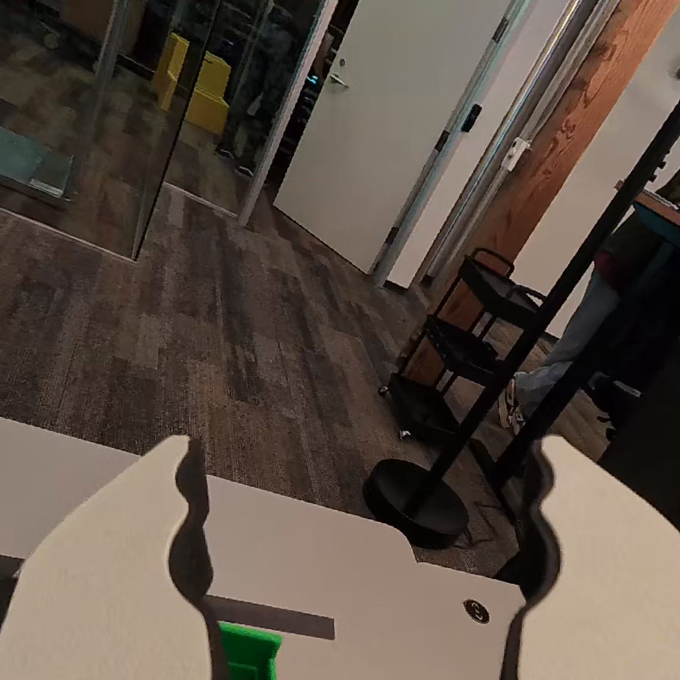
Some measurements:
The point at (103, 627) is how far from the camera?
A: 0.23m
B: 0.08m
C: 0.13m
B: 0.08m
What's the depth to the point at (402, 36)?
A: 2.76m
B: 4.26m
B: 4.26m
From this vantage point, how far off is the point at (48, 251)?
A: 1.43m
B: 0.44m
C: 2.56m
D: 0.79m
C: 2.56m
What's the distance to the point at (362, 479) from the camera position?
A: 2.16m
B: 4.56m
A: 2.16m
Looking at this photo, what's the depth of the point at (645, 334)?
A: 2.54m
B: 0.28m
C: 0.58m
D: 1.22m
A: 2.54m
